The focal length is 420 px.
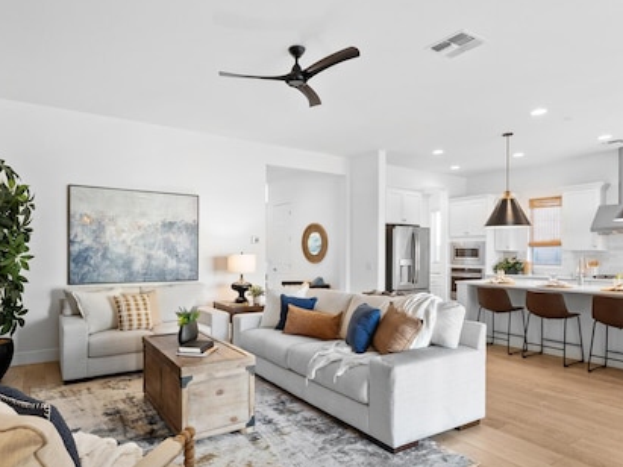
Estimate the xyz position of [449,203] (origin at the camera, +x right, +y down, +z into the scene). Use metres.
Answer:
(2.68, -0.56, 8.71)

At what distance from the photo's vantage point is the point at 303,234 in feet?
25.9

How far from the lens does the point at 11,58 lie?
329 centimetres

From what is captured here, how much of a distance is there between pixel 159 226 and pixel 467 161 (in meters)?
5.28

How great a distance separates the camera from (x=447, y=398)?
9.49ft

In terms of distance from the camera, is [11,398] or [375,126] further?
[375,126]

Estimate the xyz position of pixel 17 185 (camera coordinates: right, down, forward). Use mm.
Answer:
(-2912, -470, 3971)

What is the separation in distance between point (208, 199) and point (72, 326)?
2.40 m

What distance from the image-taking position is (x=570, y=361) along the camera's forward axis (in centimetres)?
503

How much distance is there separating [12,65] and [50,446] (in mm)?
3778

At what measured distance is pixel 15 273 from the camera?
354 centimetres

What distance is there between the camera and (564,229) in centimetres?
729

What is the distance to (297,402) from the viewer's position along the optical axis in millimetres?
3363

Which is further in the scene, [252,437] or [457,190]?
[457,190]

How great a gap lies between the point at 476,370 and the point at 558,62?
2.58m

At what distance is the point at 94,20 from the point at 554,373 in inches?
204

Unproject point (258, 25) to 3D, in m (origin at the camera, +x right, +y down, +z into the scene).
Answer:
(-0.37, -1.42, 2.95)

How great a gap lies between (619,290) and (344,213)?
3670 millimetres

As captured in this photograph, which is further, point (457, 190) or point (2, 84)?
point (457, 190)

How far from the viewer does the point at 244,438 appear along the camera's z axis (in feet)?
8.90

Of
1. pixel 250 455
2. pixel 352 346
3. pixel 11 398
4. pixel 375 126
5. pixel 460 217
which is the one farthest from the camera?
pixel 460 217

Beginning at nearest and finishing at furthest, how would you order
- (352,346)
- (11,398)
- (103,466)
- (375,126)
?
(11,398) → (103,466) → (352,346) → (375,126)

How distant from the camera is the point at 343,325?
3781 millimetres
